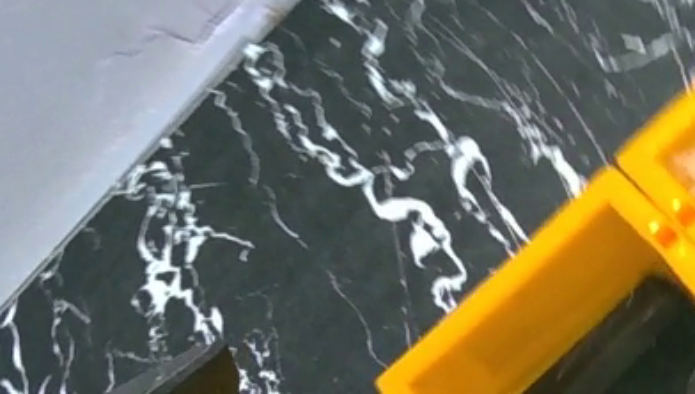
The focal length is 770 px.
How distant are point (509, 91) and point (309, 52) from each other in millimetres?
143

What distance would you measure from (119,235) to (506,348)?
12.54 inches

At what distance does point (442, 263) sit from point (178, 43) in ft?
0.805

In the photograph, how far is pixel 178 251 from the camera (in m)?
0.493

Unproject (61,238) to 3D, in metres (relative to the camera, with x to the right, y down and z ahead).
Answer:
(-0.194, 0.031, 0.564)

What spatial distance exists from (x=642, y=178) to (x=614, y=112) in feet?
0.363

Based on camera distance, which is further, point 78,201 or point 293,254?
point 78,201

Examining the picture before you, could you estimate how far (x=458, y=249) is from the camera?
0.378m

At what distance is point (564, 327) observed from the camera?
0.302 meters

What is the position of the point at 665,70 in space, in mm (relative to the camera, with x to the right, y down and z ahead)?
(148, -60, 347)

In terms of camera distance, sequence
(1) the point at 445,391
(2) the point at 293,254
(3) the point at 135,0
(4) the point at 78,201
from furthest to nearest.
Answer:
1. (4) the point at 78,201
2. (3) the point at 135,0
3. (2) the point at 293,254
4. (1) the point at 445,391

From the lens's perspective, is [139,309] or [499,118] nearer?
[499,118]

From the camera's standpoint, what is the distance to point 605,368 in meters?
0.307

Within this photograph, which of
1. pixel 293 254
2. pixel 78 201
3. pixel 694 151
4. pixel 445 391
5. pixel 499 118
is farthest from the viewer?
pixel 78 201

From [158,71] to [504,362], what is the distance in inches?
12.96

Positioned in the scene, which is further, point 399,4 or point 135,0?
point 135,0

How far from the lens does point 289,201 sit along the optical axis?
45.4cm

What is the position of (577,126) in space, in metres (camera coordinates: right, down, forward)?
(0.111, -0.034, 0.363)

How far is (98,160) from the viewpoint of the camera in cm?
55.1

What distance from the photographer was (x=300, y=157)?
18.14 inches

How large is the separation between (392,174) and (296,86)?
0.330ft

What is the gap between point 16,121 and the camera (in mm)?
512

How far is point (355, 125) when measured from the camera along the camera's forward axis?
444 mm
